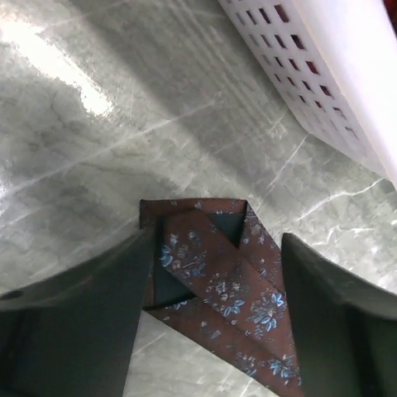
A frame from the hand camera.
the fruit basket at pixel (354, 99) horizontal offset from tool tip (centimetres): right 3.5
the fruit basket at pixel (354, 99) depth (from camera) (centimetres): 7.4
